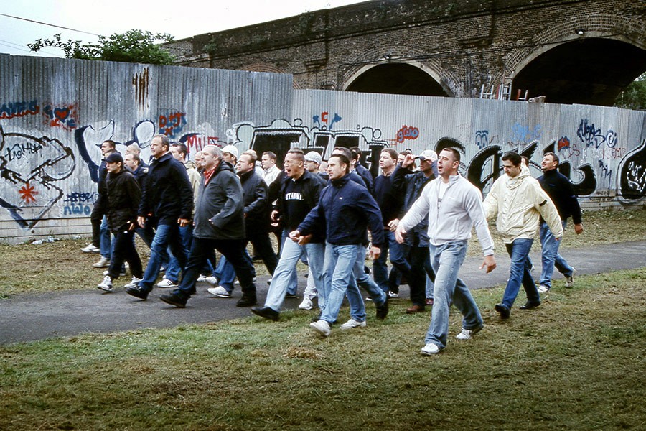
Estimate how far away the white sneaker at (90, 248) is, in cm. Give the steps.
Edge pixels: (80, 249), (99, 249)
Actual size across the line of sight ≈ 32.5 cm
Apparent size = 99 - 80 = 19 px
Focal length ≈ 740 px
Distance from the camera = focal length · actual size / apparent size = 740 · 32.5 / 19 = 1265.8 cm
